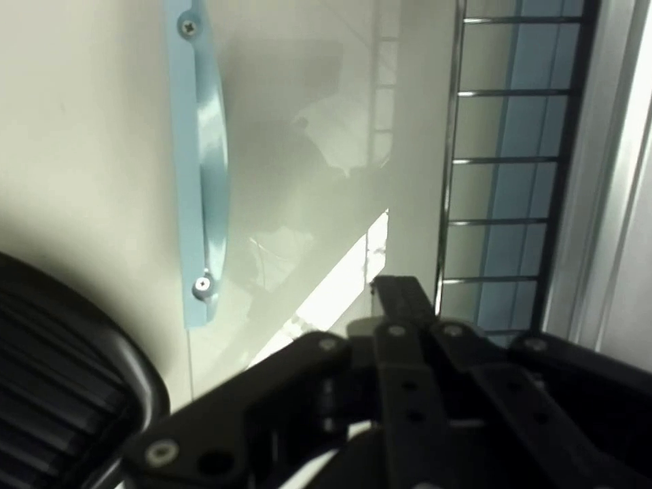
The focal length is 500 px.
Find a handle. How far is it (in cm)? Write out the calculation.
Location: (195, 79)
Edges: (173, 164), (227, 160)
Size in the image = sqrt((227 - 173)^2 + (164 - 160)^2) = 54 px
True size ≈ 2.0 cm
Distance from the camera = focal length * true size / size in the image = 500 * 2.0 / 54 = 18.5 cm
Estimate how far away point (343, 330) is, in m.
0.28
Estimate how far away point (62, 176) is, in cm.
23.0
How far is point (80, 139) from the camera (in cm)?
22.5
